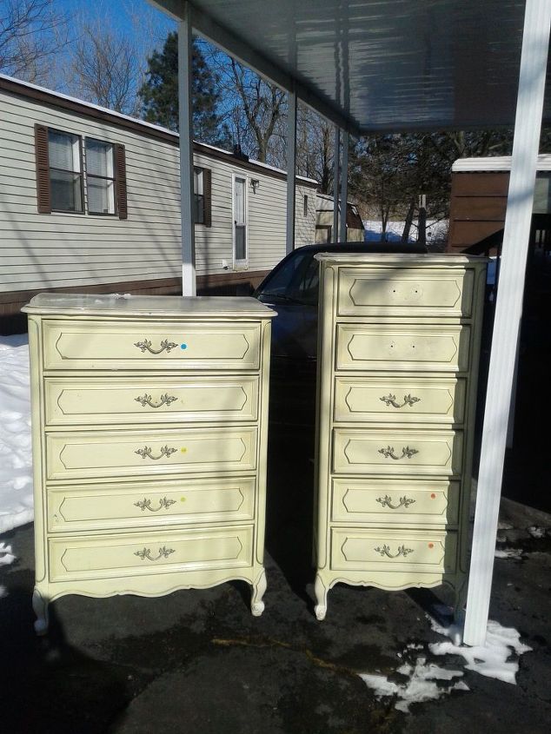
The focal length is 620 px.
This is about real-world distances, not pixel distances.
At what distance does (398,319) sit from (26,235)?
7.83 meters

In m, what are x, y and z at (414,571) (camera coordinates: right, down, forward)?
(0.66, 0.97, 2.93)

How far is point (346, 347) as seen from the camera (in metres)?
2.79

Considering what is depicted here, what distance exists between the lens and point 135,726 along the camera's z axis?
7.44 feet

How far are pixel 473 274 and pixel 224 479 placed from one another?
1.44 m

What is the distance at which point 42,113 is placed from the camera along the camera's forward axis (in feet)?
30.2

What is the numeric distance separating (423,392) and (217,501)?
1.07m

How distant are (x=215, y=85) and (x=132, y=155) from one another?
19.0 m

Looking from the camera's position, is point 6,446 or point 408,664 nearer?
point 408,664

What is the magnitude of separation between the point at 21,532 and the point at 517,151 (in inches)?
134

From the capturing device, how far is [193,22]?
17.1 ft

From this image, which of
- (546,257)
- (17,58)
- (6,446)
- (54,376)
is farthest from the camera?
(17,58)

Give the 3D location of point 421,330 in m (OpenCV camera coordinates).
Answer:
(0.65, -0.16, 2.76)

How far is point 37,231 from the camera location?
9.34 m

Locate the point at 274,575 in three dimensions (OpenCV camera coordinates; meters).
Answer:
(-0.01, 1.14, 3.39)

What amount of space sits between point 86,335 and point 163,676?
56.9 inches

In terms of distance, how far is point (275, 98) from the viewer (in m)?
27.1

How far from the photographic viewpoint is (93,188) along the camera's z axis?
1057 cm

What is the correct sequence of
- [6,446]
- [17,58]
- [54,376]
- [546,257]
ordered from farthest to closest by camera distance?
[17,58] → [546,257] → [6,446] → [54,376]

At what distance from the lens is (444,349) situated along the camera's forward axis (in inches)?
109

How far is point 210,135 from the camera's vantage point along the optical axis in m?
28.4

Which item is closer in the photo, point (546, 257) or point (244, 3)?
point (244, 3)

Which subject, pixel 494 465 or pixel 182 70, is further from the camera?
pixel 182 70
